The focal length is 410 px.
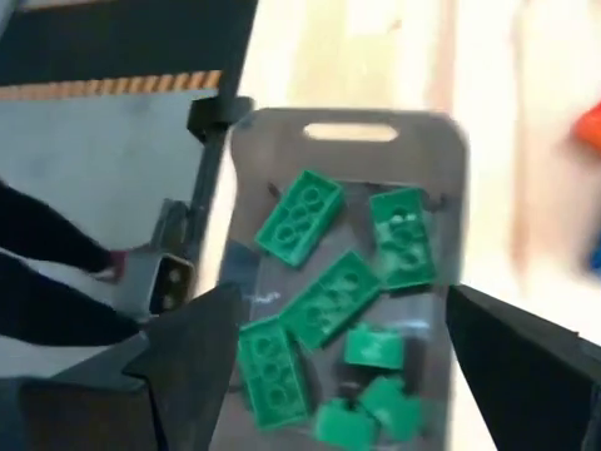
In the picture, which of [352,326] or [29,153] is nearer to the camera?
[352,326]

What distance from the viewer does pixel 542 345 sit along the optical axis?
0.229 ft

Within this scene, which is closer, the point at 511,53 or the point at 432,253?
the point at 432,253

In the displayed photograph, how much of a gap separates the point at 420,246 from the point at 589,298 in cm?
10.7

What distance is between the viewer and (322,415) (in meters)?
0.229

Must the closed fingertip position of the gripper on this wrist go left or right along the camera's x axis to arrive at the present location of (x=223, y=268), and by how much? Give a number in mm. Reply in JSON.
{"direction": "left", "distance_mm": 61}

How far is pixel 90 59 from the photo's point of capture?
60.98 inches

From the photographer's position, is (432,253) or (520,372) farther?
(432,253)

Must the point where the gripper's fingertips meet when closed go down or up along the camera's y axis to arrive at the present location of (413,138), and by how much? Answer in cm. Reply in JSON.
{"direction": "up", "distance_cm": 7.1}

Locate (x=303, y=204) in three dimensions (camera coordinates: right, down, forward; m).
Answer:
(0.002, -0.015, 0.286)

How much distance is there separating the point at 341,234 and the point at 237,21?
0.892 feet

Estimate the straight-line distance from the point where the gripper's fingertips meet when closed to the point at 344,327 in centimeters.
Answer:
16.9

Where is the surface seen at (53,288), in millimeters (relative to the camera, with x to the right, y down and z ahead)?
(-481, 123, 794)

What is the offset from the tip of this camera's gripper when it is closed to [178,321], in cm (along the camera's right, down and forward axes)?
(-3.7, -0.1, -3.2)

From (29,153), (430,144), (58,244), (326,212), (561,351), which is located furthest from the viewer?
(29,153)

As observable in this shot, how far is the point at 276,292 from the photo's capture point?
0.955 feet

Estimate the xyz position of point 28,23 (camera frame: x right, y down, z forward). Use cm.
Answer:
(-113.9, -84.6, 171.0)

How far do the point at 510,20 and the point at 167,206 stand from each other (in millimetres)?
304

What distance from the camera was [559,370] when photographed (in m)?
0.066

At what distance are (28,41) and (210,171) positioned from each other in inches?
71.97

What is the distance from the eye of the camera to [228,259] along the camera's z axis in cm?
25.5

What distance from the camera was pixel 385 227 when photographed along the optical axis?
0.268m

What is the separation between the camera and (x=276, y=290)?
292 millimetres

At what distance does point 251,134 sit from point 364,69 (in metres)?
0.135

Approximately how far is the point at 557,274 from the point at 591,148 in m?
0.094

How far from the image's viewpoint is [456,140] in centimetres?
21.5

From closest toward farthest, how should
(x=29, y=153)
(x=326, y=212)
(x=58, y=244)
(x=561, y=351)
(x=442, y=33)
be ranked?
(x=561, y=351) → (x=326, y=212) → (x=442, y=33) → (x=58, y=244) → (x=29, y=153)
